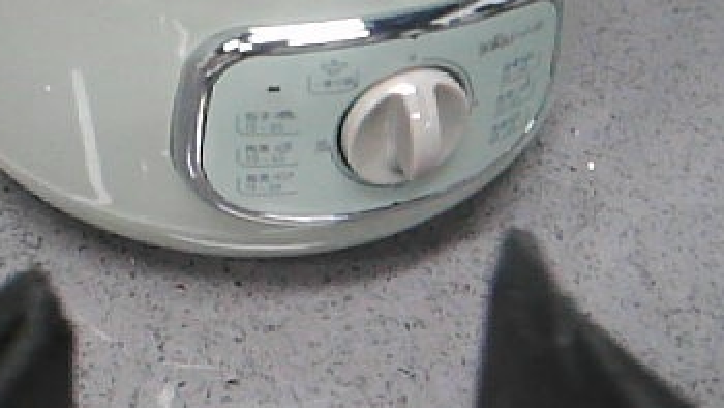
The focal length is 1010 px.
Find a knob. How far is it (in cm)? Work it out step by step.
Pixel: (402, 133)
Edges: (343, 147), (468, 105)
Span in pixels = √((468 - 343)² + (147 - 105)²) = 132 px
Actual span ≈ 3.8 cm
Depth = focal length × actual span / span in pixels = 1010 × 3.8 / 132 = 29.1 cm
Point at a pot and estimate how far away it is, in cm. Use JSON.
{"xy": [203, 92], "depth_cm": 27.1}
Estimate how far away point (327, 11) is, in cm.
26.0
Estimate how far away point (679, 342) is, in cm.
34.0
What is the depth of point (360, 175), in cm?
28.5
